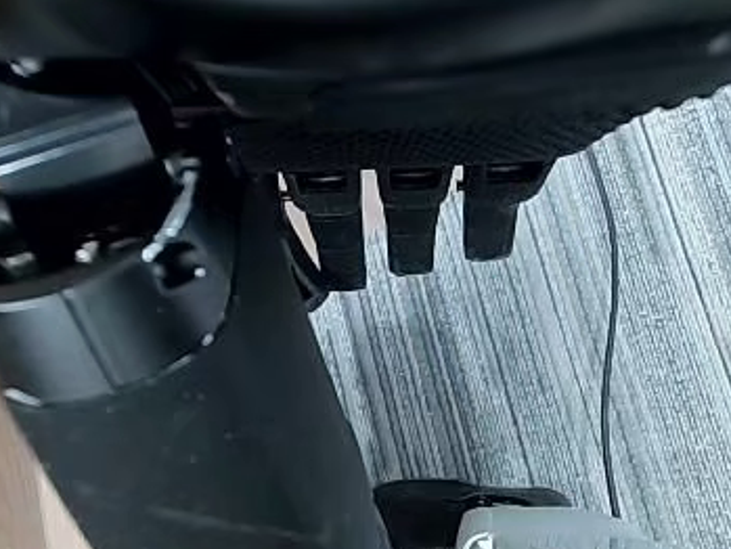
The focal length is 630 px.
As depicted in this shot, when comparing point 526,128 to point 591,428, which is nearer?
point 526,128

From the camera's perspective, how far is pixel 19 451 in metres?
0.577

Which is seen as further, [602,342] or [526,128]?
[602,342]

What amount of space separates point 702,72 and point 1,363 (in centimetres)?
7.3

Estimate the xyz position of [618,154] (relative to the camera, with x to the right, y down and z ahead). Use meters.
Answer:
(0.237, -0.111, 0.615)

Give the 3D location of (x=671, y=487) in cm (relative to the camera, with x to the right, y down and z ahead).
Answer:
(26.8, 18.8, 54.9)

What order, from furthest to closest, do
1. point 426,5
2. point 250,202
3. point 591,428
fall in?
point 591,428 > point 250,202 > point 426,5

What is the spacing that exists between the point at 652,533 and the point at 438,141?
58.8 cm

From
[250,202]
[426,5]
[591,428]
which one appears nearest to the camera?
[426,5]

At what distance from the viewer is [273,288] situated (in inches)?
2.96

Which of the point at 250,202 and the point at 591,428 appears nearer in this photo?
the point at 250,202

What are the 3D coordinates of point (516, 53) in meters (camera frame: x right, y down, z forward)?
(0.012, -0.017, 0.052)

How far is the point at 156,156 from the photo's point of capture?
6.2 centimetres

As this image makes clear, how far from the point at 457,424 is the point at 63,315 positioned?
0.569 m

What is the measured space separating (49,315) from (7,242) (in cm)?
1.1

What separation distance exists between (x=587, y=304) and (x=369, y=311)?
208 mm

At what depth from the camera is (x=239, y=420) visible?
73 mm

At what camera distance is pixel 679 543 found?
53.9 centimetres

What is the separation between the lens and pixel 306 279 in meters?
0.142

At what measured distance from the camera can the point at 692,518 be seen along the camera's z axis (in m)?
0.541

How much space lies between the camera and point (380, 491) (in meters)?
0.582

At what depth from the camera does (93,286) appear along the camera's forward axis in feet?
0.198

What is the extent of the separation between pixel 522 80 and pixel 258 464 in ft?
0.172
